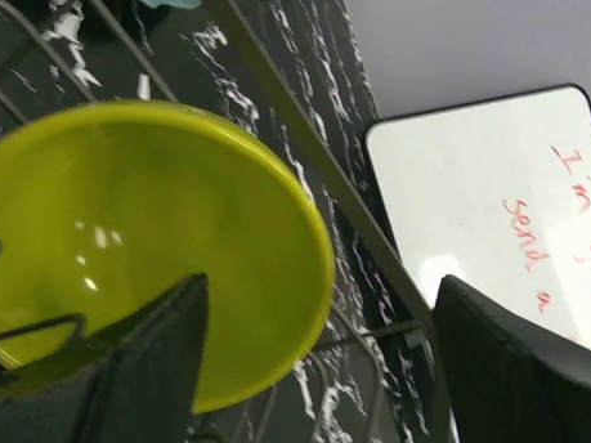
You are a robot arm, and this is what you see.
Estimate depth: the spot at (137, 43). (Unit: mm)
around 295 millimeters
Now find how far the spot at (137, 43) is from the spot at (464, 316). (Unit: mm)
around 253 millimeters
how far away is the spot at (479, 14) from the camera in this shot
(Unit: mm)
around 607 millimeters
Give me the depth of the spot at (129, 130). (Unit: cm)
around 14.7 centimeters
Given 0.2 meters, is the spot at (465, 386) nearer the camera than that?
yep
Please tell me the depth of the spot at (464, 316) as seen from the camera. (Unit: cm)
around 11.9 centimeters
